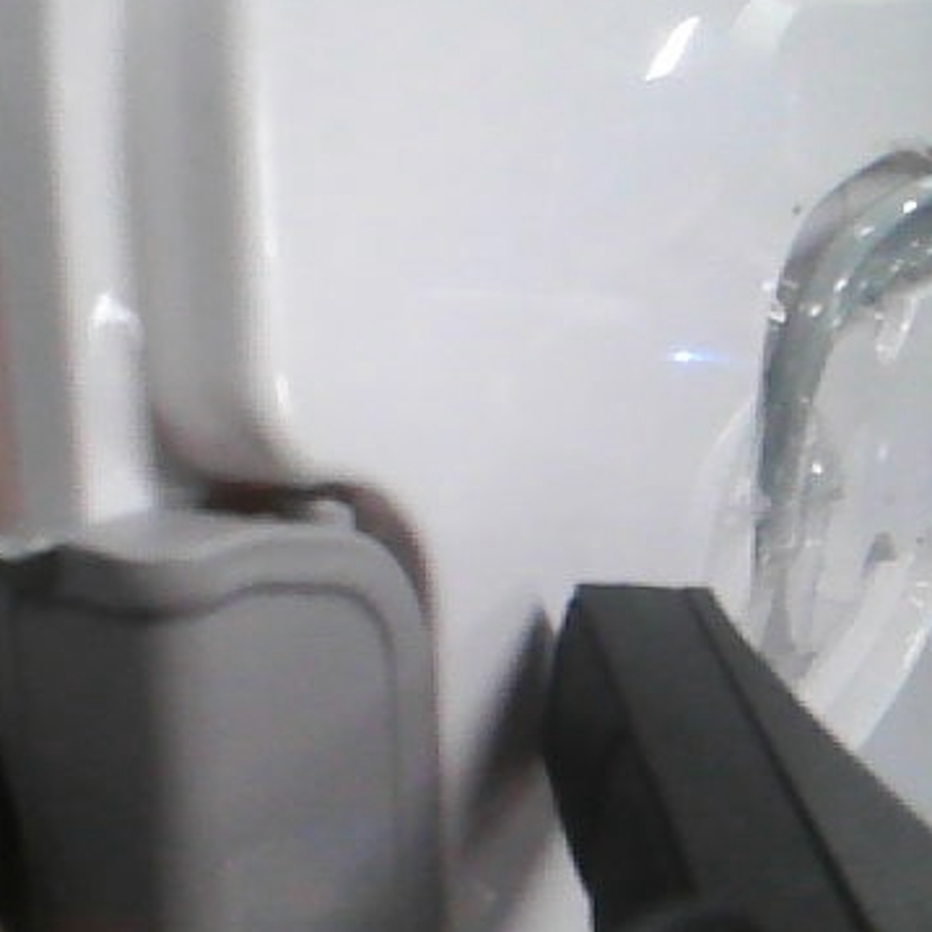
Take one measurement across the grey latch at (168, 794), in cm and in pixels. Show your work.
Actual size ≈ 3.4 cm
Edge pixels: (9, 803), (437, 781)
Size in the image = √((437 − 9)² + (803 − 781)²) = 429 px
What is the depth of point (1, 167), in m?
0.089
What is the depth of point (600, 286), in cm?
12.9
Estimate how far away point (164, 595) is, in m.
0.079
